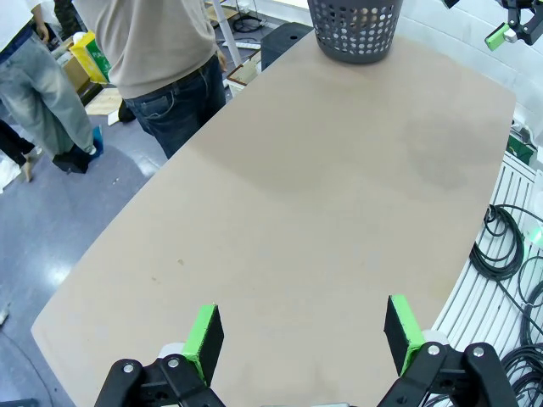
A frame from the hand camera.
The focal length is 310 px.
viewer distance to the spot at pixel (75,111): 1.629 metres
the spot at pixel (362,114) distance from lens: 0.608 metres
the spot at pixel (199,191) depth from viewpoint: 0.579 metres
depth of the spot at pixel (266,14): 2.205 metres
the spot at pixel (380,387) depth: 0.384 metres
